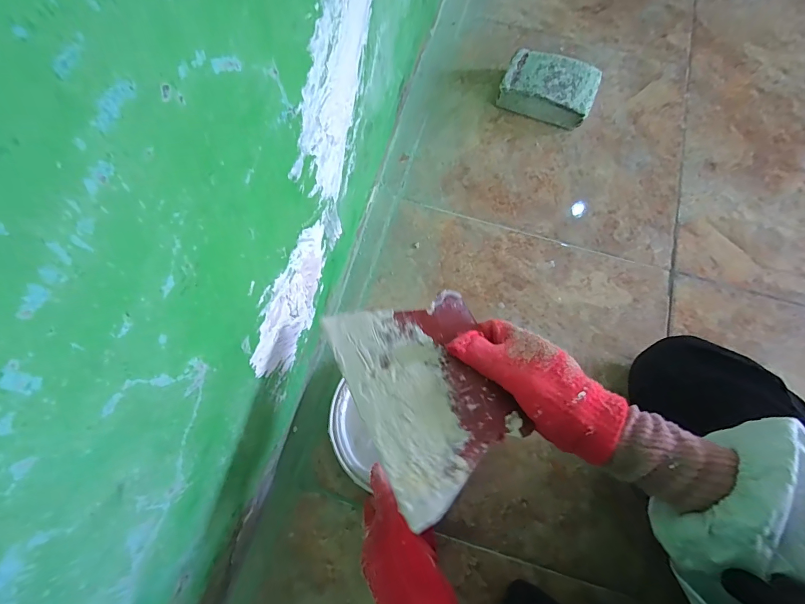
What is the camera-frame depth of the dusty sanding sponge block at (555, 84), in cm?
62.5
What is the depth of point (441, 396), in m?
0.31
